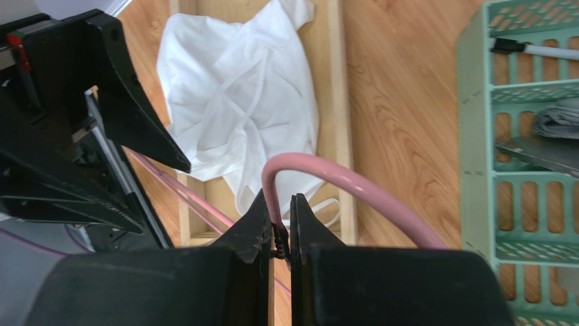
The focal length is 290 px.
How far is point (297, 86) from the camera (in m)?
0.390
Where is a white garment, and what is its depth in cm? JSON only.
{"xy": [234, 67], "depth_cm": 41.5}
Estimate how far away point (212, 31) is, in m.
0.423
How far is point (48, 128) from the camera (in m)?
0.187
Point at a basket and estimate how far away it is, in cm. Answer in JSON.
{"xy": [519, 197], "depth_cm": 33.3}
